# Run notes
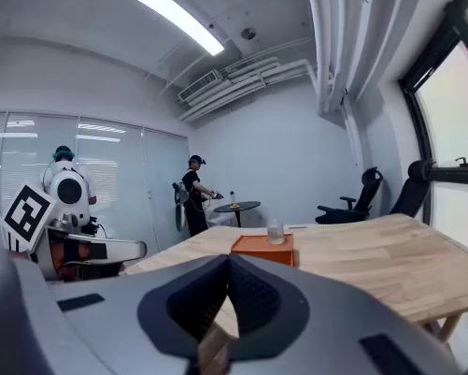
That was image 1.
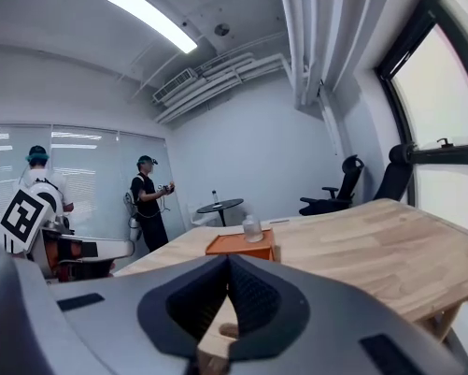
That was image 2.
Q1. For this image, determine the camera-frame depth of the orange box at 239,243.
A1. around 0.5 m

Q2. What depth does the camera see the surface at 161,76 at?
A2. around 2.2 m

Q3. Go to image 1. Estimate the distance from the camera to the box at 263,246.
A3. around 0.5 m

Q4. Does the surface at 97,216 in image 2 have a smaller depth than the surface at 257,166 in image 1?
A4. yes

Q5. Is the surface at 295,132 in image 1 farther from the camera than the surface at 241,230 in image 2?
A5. yes

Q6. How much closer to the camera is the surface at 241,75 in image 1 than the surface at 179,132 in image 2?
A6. 0.8 m

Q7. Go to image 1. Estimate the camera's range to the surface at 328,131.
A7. around 2.0 m

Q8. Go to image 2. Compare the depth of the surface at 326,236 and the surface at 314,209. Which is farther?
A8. the surface at 314,209

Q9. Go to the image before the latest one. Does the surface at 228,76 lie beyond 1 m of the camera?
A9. yes

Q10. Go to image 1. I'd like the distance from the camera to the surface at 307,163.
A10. around 2.2 m

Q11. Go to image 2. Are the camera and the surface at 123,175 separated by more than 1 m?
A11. yes

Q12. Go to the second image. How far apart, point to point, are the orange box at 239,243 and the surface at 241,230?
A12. around 0.4 m

